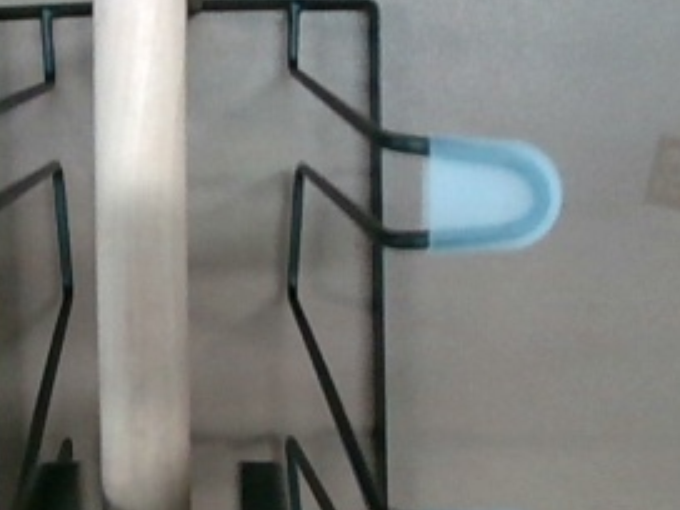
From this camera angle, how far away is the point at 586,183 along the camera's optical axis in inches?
13.00

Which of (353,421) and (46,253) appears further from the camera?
(353,421)

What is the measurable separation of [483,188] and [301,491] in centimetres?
19.5

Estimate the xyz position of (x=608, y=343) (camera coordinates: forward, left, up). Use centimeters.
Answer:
(34.0, -8.8, -2.8)

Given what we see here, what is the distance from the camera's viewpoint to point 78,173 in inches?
12.02

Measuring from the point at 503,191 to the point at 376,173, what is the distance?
6.19 inches

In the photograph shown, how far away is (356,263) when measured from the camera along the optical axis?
1.064ft

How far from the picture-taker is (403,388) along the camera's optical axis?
33.3 cm

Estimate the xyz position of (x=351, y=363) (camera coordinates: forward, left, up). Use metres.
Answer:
(0.330, -0.003, -0.035)

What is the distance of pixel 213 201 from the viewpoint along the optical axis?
315 millimetres

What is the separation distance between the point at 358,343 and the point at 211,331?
1.93 inches

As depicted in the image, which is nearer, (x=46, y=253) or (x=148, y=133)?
(x=148, y=133)

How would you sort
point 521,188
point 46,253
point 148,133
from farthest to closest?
point 46,253
point 521,188
point 148,133

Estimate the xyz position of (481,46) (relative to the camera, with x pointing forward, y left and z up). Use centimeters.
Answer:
(31.8, -4.5, 6.8)

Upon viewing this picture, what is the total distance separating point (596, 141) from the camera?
328 mm

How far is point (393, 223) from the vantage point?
323 millimetres

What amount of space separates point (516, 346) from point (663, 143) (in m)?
0.083

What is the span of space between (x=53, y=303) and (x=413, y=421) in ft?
0.412

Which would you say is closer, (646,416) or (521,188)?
(521,188)

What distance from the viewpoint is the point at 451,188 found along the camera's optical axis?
163mm

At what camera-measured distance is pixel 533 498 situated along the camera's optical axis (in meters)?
0.345

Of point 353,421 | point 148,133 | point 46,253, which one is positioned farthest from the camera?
point 353,421

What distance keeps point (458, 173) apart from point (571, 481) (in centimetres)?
21.1
